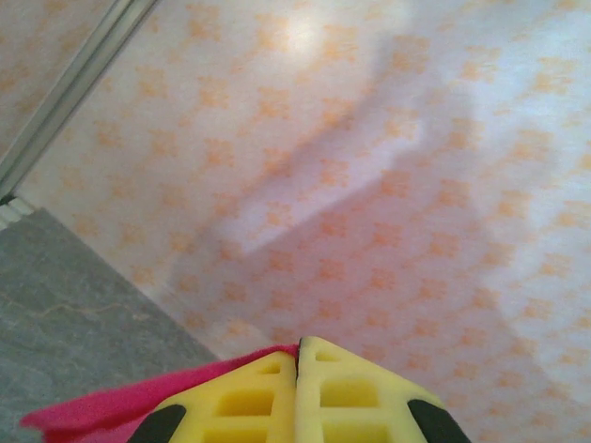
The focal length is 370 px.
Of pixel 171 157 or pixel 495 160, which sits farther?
pixel 171 157

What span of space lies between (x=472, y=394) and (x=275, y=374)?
0.87 metres

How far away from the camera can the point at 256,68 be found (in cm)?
52.8

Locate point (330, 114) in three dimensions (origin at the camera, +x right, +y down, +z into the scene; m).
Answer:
(0.051, -0.158, 0.547)

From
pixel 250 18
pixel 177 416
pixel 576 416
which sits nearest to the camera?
pixel 177 416

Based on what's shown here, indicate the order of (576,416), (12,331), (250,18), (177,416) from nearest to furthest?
(177,416) → (250,18) → (12,331) → (576,416)

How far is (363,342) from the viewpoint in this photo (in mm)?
748

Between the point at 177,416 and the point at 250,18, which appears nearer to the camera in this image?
the point at 177,416

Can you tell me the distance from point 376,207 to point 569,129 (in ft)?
0.94

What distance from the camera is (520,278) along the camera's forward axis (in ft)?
2.08

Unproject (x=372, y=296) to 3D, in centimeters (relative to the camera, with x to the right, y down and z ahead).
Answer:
(14.4, 14.0, 69.2)

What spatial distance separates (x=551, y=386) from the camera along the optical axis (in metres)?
0.74

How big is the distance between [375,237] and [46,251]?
0.58 metres

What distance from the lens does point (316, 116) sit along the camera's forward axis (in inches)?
21.65

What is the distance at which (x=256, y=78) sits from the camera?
0.54 m

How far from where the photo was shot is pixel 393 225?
61.8 cm

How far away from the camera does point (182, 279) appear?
0.73 metres

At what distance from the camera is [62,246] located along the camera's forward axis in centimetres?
67.4

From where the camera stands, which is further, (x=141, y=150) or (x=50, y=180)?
(x=50, y=180)

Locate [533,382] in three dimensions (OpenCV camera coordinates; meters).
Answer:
(0.479, 0.325, 0.740)

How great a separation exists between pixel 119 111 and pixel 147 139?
58 millimetres

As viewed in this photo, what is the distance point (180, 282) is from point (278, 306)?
0.20 m

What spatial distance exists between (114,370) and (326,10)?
2.133 ft
